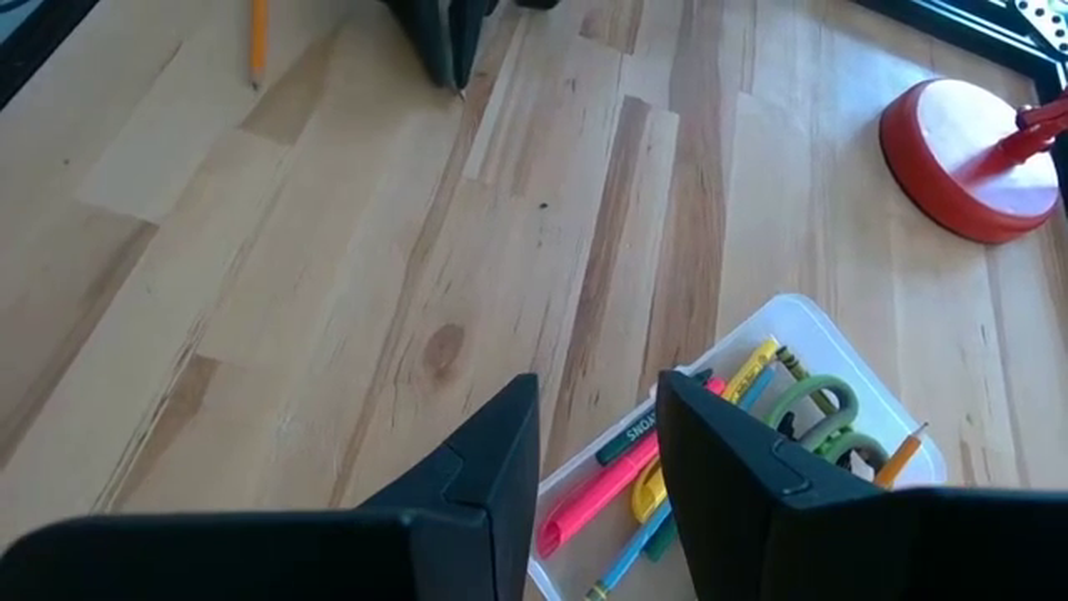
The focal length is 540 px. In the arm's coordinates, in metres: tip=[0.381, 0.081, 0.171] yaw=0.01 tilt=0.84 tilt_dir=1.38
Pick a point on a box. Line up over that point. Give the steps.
Box: at (791, 319)
Spot straight below the gripper: (487, 495)
Error right in the picture ≈ 0.173 m
Error up in the picture ≈ 0.102 m
Picture right, in the arm's axes = (cos(yaw), sin(yaw)) = (cos(0.01), sin(0.01)) = (1.000, 0.010)
Picture up, in the arm's axes = (-sin(yaw), cos(yaw)) = (-0.010, 1.000)
Move = error right * picture right + error up * picture up = 0.173 * (1.000, 0.010) + 0.102 * (-0.010, 1.000) = (0.172, 0.104) m
Target = tip + move = (0.381, 0.081) + (0.172, 0.104) = (0.553, 0.185) m
Length of the move = sqrt(0.172^2 + 0.104^2) = 0.201 m
Lined up before the move (within 0.02 m)? 0.201 >= 0.02, so no
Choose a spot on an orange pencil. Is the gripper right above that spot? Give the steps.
Orange pencil: at (910, 444)
Spot straight below the gripper: (487, 495)
Error right in the picture ≈ 0.215 m
Error up in the picture ≈ 0.027 m
Picture right, in the arm's axes = (cos(yaw), sin(yaw)) = (cos(0.01), sin(0.01)) = (1.000, 0.010)
Picture up, in the arm's axes = (-sin(yaw), cos(yaw)) = (-0.010, 1.000)
Move = error right * picture right + error up * picture up = 0.215 * (1.000, 0.010) + 0.027 * (-0.010, 1.000) = (0.215, 0.029) m
Target = tip + move = (0.381, 0.081) + (0.215, 0.029) = (0.596, 0.110) m
Length of the move = sqrt(0.215^2 + 0.029^2) = 0.217 m
Lined up (within 0.02 m)? 0.217 >= 0.02, so no
